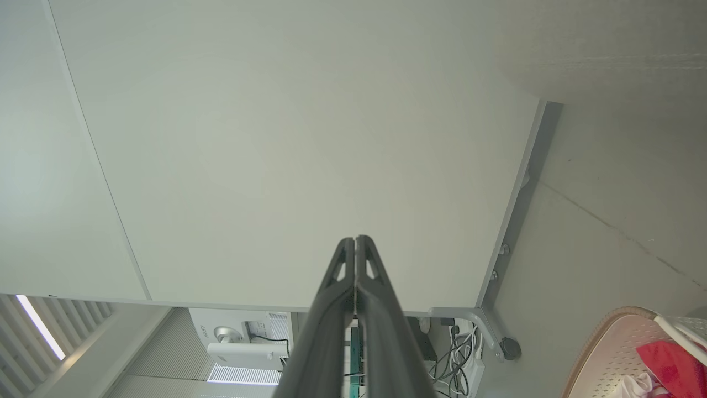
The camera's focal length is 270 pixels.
lens-to-surface at (653, 148) distance = 16.9 in
nearer to lens (the surface at (52, 99) / the surface at (602, 342)) = the surface at (602, 342)
the surface at (305, 143) camera distance = 27.3 in
distance from camera to the surface at (344, 104) = 25.8 in
distance between the surface at (52, 99) and the surface at (305, 143) = 24.2 in
which nearer the surface at (381, 158) or the surface at (648, 220) = the surface at (648, 220)
3D distance between the surface at (381, 158) and the surface at (648, 220) = 20.4 in
